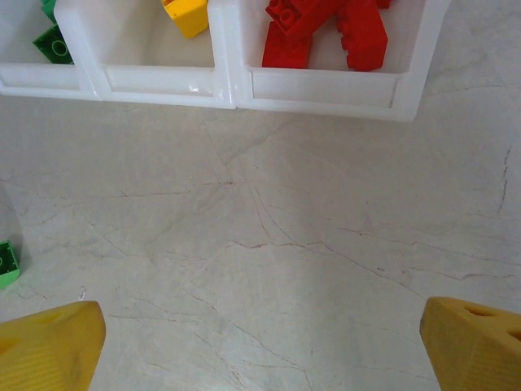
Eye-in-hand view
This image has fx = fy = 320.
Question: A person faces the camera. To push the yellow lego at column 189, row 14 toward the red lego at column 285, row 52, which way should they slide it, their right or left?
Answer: Left.

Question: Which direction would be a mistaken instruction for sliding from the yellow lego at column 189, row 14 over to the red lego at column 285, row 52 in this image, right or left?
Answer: Left.

